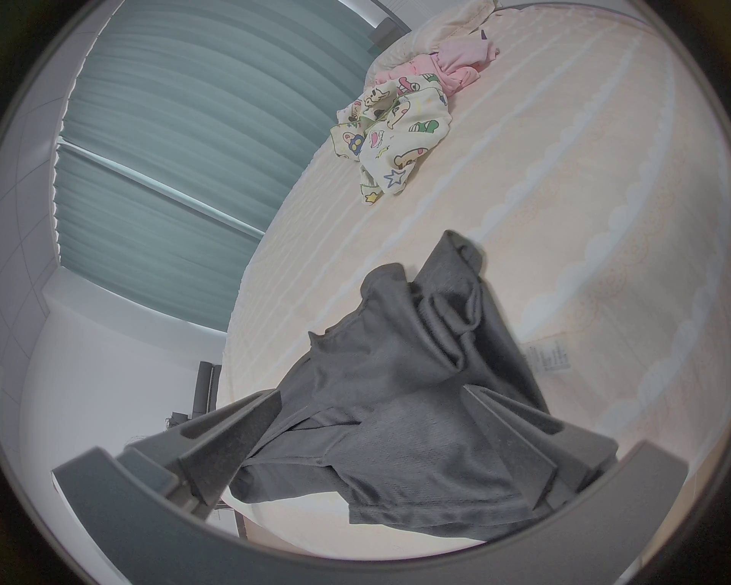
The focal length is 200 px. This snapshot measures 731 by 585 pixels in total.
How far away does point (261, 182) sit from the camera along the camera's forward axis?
1.290m

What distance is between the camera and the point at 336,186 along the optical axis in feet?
1.428

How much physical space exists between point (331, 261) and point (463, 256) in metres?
0.219

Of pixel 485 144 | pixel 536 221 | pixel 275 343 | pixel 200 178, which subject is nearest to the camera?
pixel 536 221

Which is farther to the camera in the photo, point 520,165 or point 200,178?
point 200,178

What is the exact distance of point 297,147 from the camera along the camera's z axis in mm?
1194

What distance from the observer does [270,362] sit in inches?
14.72

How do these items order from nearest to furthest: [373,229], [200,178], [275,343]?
[373,229] < [275,343] < [200,178]

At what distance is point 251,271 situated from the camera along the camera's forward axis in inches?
43.06

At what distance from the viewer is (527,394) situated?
8.0 cm

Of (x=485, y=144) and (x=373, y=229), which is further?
(x=373, y=229)

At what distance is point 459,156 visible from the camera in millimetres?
179

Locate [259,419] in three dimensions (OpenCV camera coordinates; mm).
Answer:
(-45, 54, 69)

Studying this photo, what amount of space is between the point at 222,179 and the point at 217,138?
311 mm

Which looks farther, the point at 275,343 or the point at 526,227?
the point at 275,343

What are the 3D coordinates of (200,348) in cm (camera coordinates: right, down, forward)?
(-196.3, 66.6, 189.4)

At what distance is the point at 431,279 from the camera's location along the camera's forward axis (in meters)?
0.146

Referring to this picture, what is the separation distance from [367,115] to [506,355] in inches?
15.28

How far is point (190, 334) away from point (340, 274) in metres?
2.678

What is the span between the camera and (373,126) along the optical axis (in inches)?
10.95

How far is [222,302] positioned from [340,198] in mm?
2244

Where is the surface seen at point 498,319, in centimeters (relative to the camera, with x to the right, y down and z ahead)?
(8.3, 1.6, 10.7)

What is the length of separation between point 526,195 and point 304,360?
1.005 feet
